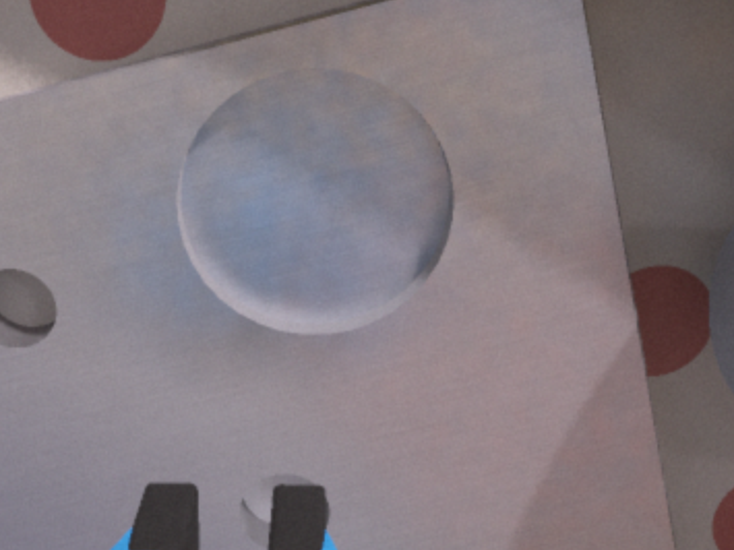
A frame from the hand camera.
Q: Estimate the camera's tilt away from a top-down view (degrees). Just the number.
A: 21
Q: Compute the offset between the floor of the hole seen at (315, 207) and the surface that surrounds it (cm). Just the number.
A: 0.4
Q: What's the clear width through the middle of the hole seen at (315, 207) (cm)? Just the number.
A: 4.3
